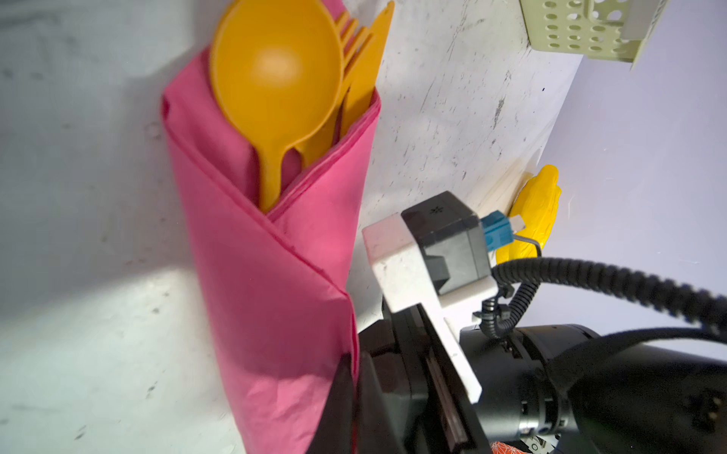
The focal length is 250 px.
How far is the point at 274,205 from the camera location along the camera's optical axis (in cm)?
9.8

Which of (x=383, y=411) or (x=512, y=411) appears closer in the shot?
(x=383, y=411)

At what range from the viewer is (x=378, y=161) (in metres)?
0.150

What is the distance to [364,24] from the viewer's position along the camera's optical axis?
0.109 metres

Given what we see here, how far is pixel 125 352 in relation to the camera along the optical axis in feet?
0.295

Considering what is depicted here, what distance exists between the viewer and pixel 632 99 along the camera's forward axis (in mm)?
461

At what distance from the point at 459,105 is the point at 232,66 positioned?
17.2cm

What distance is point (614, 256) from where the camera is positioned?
0.521m

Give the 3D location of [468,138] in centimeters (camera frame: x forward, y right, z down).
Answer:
(22.9, 10.0, -7.1)

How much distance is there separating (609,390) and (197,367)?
181 millimetres

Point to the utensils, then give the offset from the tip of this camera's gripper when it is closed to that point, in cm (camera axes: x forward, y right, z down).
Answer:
(275, 66), offset (-1.5, -2.4, -9.6)

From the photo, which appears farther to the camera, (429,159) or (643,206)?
(643,206)

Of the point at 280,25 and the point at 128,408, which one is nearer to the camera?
the point at 280,25

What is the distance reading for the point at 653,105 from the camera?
447 mm

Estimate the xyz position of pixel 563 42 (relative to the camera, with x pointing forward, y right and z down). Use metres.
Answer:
(0.222, 0.180, -0.148)

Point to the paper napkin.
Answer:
[275,294]

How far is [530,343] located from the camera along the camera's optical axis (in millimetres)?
159

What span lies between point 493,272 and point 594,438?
85mm

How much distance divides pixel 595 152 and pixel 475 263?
0.599 m
